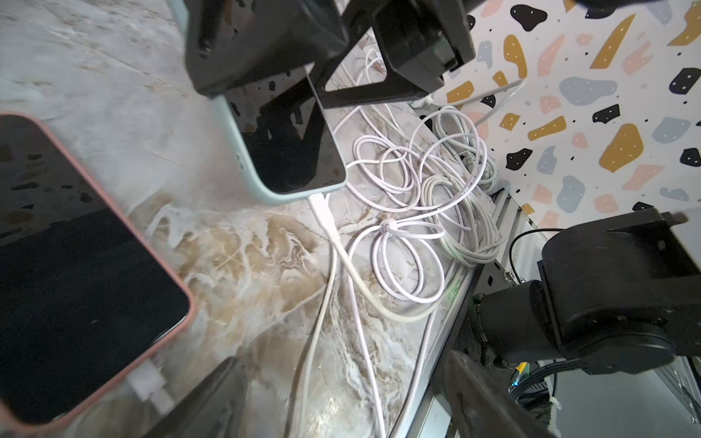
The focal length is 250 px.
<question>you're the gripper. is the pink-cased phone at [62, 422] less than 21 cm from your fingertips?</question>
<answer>yes</answer>
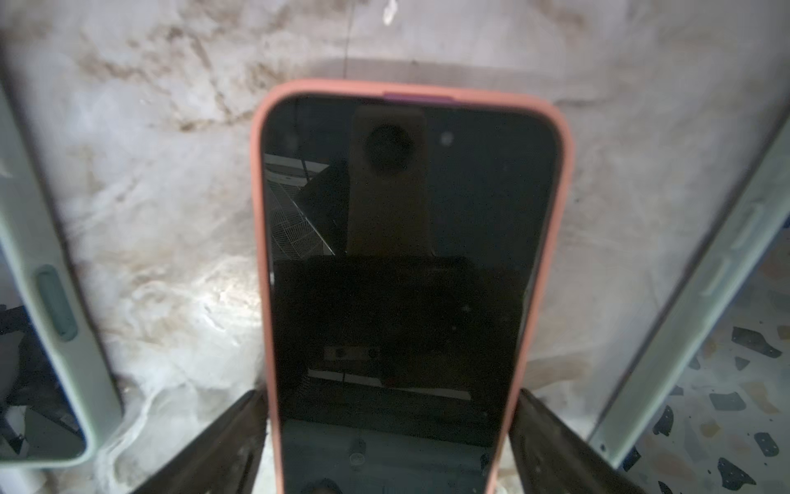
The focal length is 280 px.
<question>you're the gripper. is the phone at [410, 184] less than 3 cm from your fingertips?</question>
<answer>no</answer>
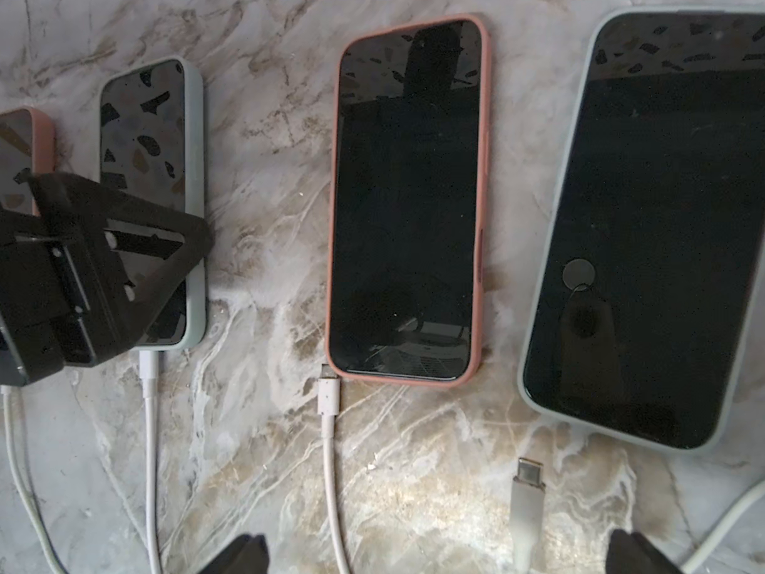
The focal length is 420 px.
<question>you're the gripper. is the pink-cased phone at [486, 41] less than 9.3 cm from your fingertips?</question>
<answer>no</answer>
